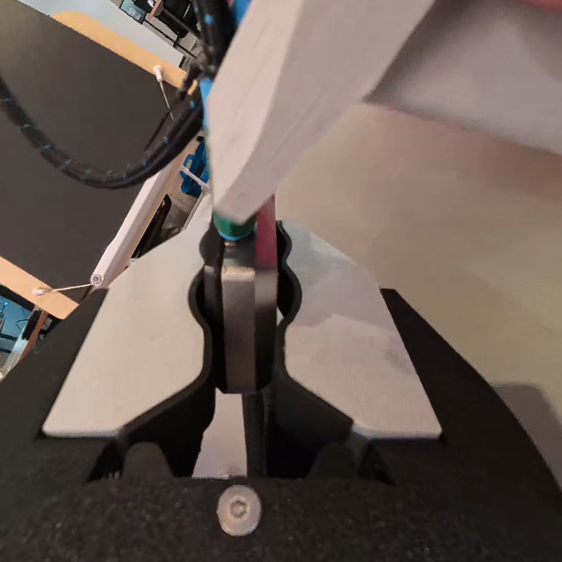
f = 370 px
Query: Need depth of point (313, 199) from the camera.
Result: ~15.1 inches.
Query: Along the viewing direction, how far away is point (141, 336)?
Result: ~3.1 inches.
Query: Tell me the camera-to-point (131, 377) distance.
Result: ~2.8 inches.
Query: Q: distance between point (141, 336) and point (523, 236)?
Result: ~8.6 inches.
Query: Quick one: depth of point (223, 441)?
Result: ~13.8 inches.
